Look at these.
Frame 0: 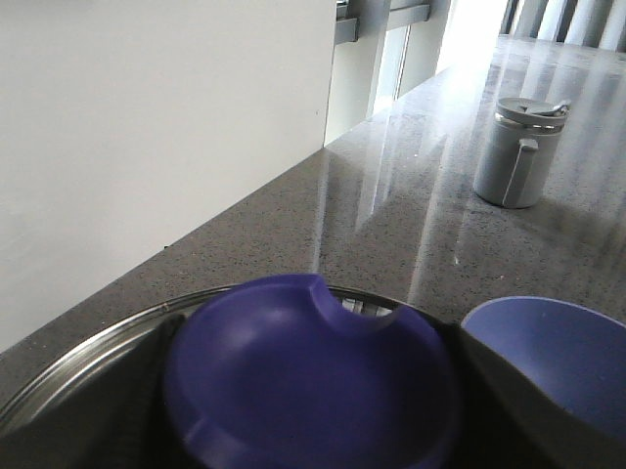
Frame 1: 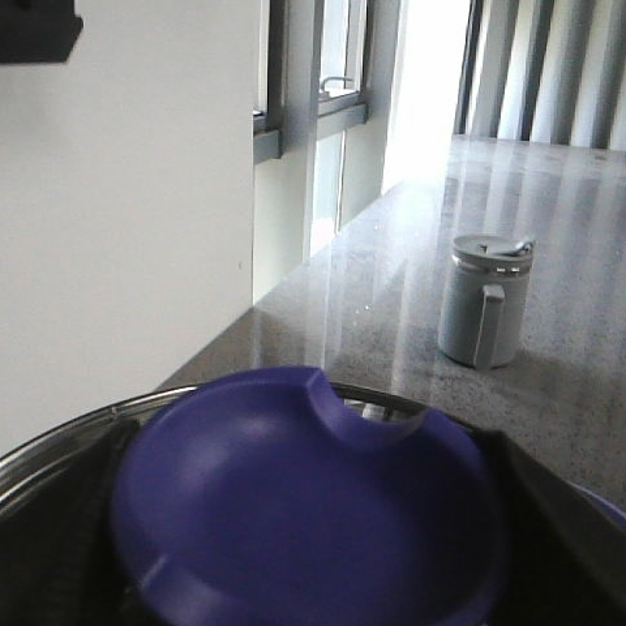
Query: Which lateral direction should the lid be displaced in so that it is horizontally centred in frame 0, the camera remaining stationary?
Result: Left.
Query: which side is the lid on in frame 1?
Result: Right.
